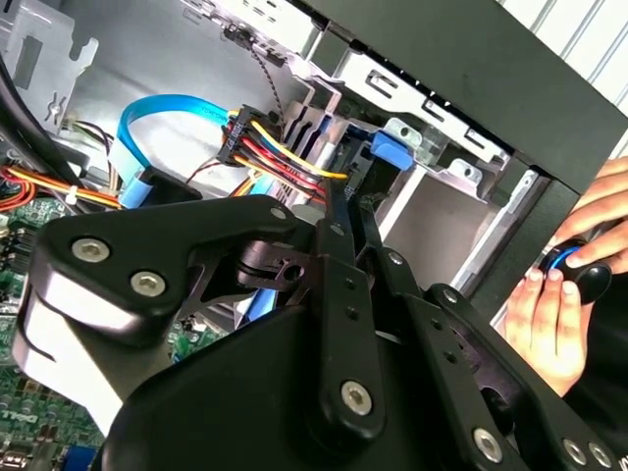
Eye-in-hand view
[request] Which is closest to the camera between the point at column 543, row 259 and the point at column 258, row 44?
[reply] the point at column 258, row 44
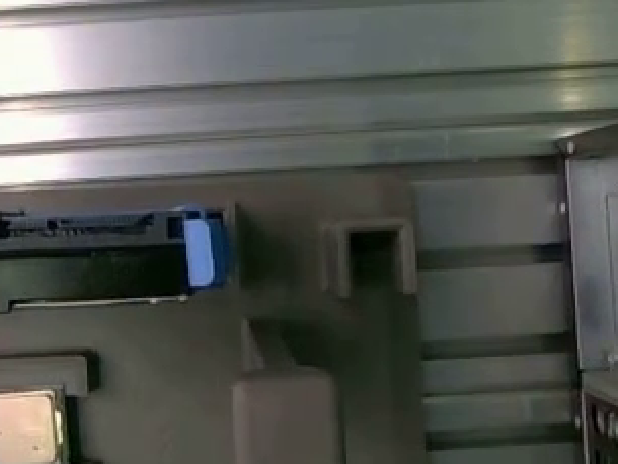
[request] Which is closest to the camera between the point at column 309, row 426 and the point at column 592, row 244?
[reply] the point at column 309, row 426
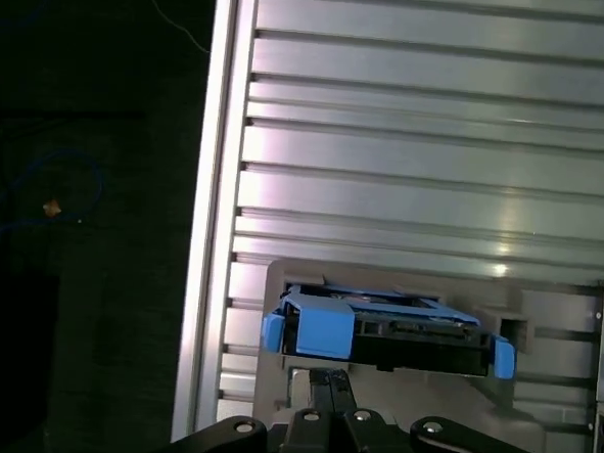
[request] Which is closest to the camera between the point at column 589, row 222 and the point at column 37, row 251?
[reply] the point at column 589, row 222
